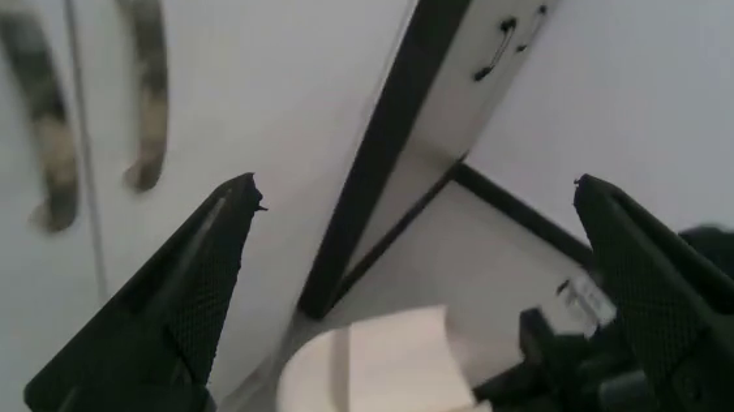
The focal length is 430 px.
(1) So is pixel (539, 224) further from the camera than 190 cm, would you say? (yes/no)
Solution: no
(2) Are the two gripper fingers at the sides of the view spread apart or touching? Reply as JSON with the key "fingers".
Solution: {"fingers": "spread apart"}
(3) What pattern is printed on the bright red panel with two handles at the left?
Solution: The panel is plain white, not red.
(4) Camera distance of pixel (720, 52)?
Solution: 89.5 cm
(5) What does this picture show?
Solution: A tilted, slightly blurry view of white panels with metal handles, a pale cream object near the bottom, and black gripper fingers at the sides.
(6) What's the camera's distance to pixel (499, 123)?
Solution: 120.3 cm
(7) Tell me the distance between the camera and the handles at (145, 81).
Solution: 21.8 cm
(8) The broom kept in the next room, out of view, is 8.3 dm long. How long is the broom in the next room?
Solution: The broom is 8.3 dm long.
